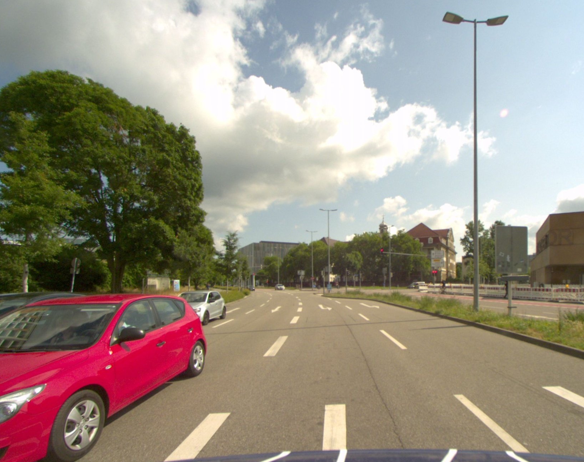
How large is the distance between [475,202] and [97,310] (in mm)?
12888

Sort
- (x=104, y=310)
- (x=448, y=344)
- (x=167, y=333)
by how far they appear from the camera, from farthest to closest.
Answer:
(x=448, y=344)
(x=167, y=333)
(x=104, y=310)

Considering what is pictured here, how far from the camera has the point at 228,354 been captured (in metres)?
7.94

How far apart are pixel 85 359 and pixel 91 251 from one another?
28607 mm

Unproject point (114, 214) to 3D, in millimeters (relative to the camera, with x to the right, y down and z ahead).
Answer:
(-13483, -1001, 28679)

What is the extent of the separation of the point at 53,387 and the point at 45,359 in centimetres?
153

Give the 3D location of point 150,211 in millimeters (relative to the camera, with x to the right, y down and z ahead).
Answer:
(-11793, -1345, 31071)

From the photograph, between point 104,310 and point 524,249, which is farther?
point 524,249

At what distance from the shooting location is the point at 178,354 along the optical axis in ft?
16.5

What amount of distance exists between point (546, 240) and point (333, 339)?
3177 centimetres

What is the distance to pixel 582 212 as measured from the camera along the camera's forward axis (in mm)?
25404

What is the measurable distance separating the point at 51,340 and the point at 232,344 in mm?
5405

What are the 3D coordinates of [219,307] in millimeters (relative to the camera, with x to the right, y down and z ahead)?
(-3212, 3533, 15129)

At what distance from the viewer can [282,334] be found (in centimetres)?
1067

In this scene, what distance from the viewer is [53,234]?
10825mm

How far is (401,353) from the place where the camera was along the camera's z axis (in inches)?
269

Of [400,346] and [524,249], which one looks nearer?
[400,346]

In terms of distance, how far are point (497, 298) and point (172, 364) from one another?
1188 inches

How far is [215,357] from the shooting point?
769cm

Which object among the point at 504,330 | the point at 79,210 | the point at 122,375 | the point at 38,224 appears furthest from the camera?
the point at 79,210

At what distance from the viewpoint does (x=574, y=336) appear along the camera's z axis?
689cm

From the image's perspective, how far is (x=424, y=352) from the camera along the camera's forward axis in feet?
21.9

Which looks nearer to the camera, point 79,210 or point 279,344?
point 279,344
